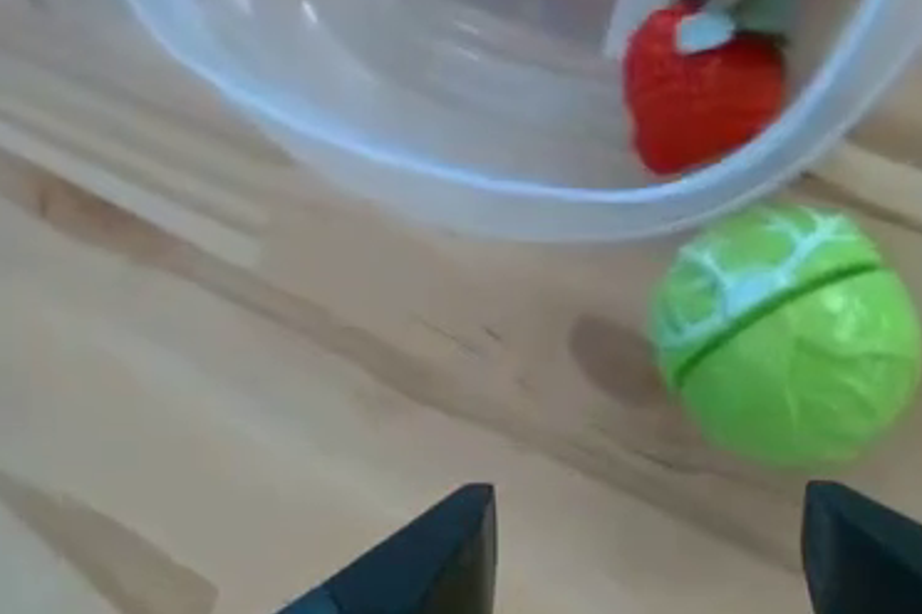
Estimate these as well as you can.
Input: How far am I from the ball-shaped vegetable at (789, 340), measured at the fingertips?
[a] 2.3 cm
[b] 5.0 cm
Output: [b]
